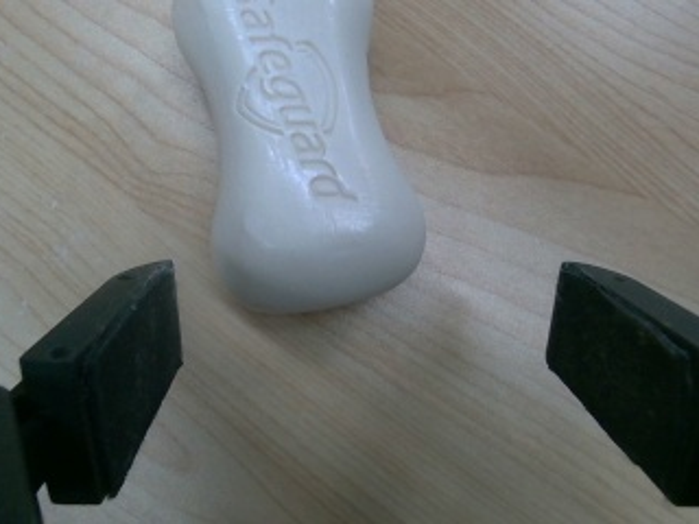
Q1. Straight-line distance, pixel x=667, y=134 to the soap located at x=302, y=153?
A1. ~11.1 cm

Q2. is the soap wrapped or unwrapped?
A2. it's unwrapped.

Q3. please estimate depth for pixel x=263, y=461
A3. ~12.2 cm

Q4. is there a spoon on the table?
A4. no, there isn't

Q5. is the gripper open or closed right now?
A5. it's open, with a wide gap between the jaws.

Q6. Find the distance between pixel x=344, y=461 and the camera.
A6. ~12.4 cm

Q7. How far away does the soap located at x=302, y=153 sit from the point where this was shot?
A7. ~10.2 cm

